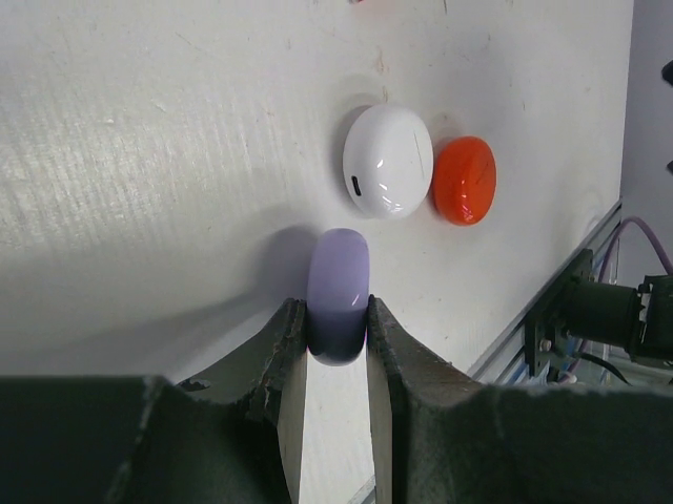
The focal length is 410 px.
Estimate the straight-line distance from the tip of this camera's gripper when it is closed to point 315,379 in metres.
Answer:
0.046

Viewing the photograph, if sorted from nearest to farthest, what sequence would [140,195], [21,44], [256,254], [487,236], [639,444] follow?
[639,444] → [21,44] → [140,195] → [256,254] → [487,236]

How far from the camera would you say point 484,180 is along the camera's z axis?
22.5cm

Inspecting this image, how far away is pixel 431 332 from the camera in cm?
24.5

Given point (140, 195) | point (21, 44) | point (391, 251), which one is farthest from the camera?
point (391, 251)

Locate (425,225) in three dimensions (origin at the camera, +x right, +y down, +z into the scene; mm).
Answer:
(48, -17, 225)

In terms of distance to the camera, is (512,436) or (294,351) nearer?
(512,436)

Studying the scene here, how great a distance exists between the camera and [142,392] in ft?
0.110

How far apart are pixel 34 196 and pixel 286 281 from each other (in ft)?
0.276

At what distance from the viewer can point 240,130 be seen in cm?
13.6

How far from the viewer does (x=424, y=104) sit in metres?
0.211

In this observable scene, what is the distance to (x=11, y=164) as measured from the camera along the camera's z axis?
0.094m

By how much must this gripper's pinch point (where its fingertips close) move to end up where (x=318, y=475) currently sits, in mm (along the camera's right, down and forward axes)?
(-9, 82, 37)

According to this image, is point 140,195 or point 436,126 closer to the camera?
point 140,195

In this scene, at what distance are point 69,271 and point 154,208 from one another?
27 millimetres

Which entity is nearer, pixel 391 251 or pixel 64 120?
pixel 64 120

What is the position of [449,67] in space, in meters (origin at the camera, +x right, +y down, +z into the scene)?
(0.062, -0.103, 0.224)

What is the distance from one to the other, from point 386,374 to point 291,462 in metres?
0.033

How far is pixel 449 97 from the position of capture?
0.228 metres

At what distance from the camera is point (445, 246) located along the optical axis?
0.802ft

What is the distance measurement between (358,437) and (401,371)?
0.464ft

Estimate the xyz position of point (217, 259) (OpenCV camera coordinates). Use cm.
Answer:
(-3.9, 0.1, 13.6)

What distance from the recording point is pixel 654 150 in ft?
1.929

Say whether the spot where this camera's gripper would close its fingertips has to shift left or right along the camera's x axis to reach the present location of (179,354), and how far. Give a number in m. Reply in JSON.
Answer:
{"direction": "left", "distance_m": 0.050}

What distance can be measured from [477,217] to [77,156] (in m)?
0.192

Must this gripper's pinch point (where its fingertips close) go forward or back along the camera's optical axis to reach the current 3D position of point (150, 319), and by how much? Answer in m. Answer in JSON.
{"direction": "back", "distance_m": 0.027}

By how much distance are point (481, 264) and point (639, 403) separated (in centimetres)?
26.2
